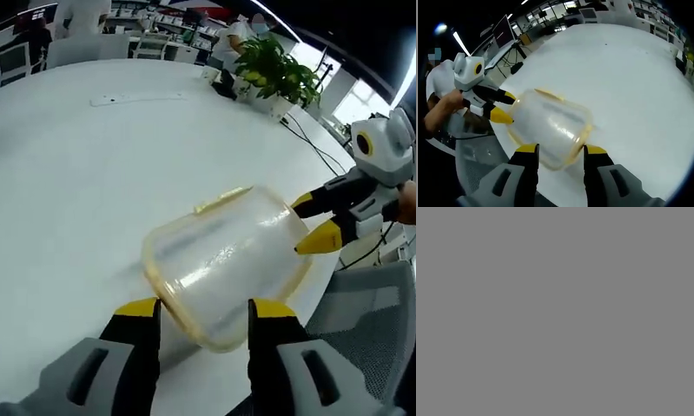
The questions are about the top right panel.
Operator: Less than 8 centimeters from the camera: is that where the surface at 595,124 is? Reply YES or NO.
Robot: NO
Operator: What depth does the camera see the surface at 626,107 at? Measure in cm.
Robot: About 16.9 centimeters
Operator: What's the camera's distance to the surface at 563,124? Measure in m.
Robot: About 0.186 meters
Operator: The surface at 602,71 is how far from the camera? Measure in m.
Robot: About 0.246 meters
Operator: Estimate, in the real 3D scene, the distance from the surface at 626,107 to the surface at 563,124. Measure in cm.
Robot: About 14.8 centimeters
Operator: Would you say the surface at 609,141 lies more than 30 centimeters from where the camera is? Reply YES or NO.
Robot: NO
